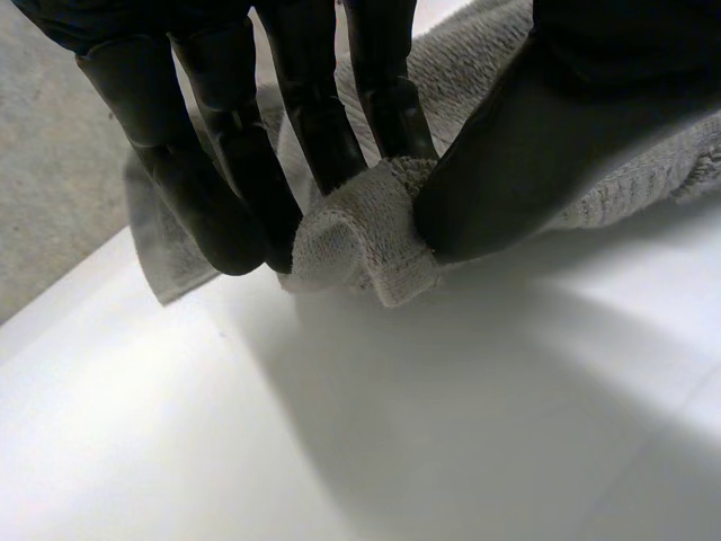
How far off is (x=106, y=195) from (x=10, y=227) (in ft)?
0.32

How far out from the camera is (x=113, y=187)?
1.645 feet

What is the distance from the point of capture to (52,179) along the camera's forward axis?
0.47 metres

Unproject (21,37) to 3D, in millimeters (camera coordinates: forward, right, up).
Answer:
(426, -330, 230)

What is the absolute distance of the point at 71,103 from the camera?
460 millimetres

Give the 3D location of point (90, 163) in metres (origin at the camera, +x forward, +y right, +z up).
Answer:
(0.485, -0.299, 0.122)

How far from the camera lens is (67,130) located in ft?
1.53

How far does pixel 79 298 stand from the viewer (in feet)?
1.24

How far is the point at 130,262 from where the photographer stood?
1.250ft

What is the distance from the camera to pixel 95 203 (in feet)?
1.63

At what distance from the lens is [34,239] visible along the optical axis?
18.96 inches

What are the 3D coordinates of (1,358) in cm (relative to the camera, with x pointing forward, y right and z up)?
(36.1, -29.6, -7.0)

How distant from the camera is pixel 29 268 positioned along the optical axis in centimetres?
48.7
